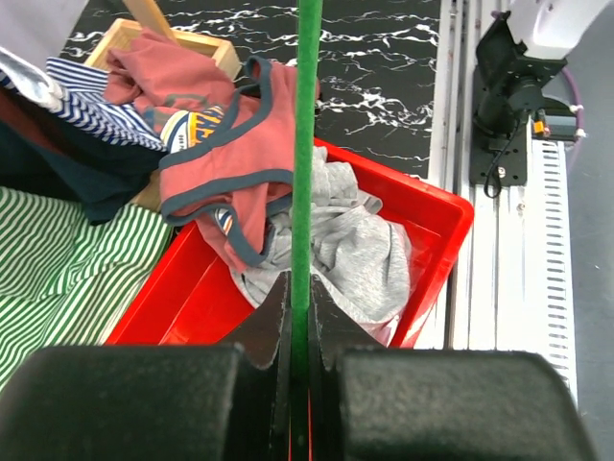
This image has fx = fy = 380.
the point at [244, 105] or the point at [372, 57] nearer to camera
A: the point at [372, 57] B: the point at [244, 105]
Answer:
B
Ranking the point at [322, 90] and the point at [569, 184] by distance from the camera, which comes out farther?
A: the point at [569, 184] B: the point at [322, 90]
Answer:
B
Of the point at [42, 332] and the point at [240, 241], which has the smaller depth?
A: the point at [240, 241] B: the point at [42, 332]
Answer:
A
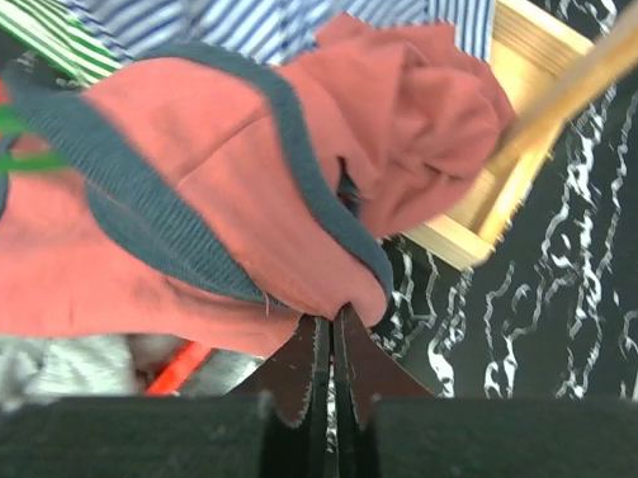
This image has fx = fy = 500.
the point at [137, 389] or the point at [284, 367] nearer to camera
A: the point at [137, 389] B: the point at [284, 367]
Answer:
B
Ranking the point at [284, 363] and the point at [113, 180] by distance from the camera, which comes out farther?
A: the point at [284, 363] B: the point at [113, 180]
Answer:
B
Of the point at [543, 129] and the point at [537, 342], which has the smaller depth?
A: the point at [543, 129] B: the point at [537, 342]
Answer:
A
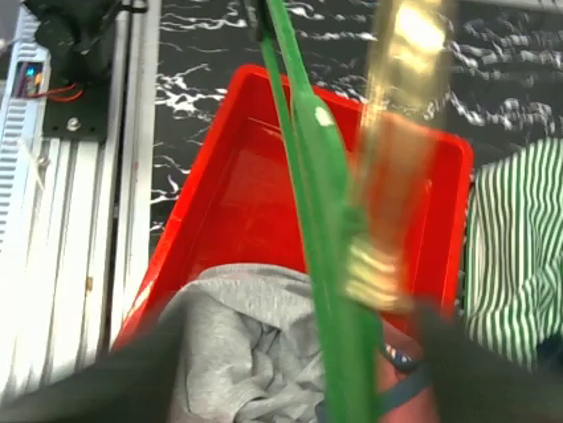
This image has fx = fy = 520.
the point at [130, 328] or the point at [89, 234] nearer to camera
A: the point at [89, 234] B: the point at [130, 328]
Answer:
B
Ranking the point at [192, 98] and the point at [69, 345] by distance from the camera, which comes out farther?
A: the point at [69, 345] B: the point at [192, 98]
Answer:
B
Of the point at [513, 268] and the point at [265, 417], which has the smaller depth?
A: the point at [265, 417] B: the point at [513, 268]
Answer:
A
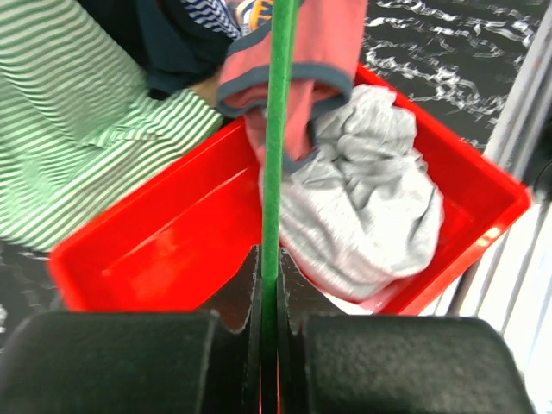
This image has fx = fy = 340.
the point at [272, 266] or the point at [57, 302] nearer to camera
A: the point at [272, 266] B: the point at [57, 302]
Answer:
A
Ranking the point at [21, 189] and the point at [431, 66] by distance from the camera, which comes out farther?
A: the point at [431, 66] B: the point at [21, 189]
Answer:
A
